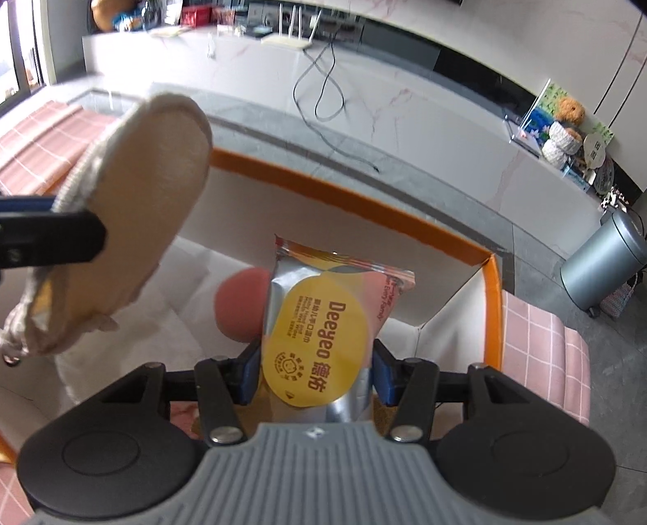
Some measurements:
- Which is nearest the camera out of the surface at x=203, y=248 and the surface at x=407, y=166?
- The surface at x=203, y=248.
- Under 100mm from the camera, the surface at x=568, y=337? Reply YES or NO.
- NO.
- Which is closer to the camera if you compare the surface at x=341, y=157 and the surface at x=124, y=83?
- The surface at x=341, y=157.
